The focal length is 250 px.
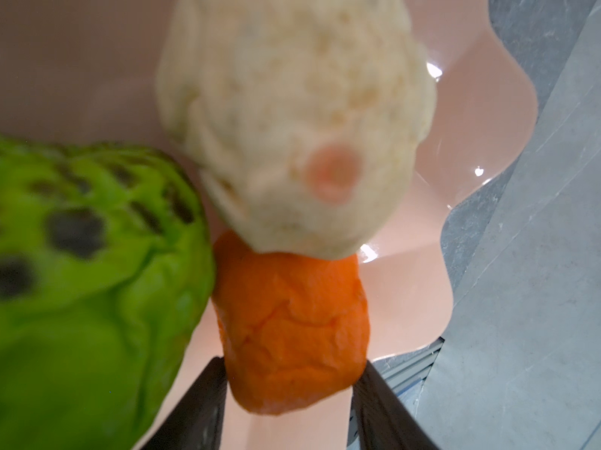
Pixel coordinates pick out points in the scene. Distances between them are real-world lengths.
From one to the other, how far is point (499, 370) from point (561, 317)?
113 millimetres

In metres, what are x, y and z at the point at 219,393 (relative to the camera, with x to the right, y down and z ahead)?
(-0.026, 0.051, 0.081)

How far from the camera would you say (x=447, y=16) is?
0.309ft

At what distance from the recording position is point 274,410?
76mm

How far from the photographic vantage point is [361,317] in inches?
3.17

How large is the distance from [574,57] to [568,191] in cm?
17.4

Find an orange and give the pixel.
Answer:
[289, 319]

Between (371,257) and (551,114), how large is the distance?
1.408 ft

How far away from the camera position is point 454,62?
10.2 cm

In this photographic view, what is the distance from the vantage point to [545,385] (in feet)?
1.200

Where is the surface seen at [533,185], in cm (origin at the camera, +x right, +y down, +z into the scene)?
(34.5, -5.5, 38.8)

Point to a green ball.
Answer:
[63, 273]

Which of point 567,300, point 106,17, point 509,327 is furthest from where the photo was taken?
point 509,327

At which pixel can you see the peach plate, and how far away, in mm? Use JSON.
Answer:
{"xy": [473, 116], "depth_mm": 110}

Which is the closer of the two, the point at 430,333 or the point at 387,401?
the point at 387,401

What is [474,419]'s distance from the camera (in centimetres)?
42.0

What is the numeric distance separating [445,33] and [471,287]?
1.448 feet

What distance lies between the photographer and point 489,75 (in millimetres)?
102

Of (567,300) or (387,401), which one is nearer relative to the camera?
(387,401)

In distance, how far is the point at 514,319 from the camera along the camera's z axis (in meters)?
0.394
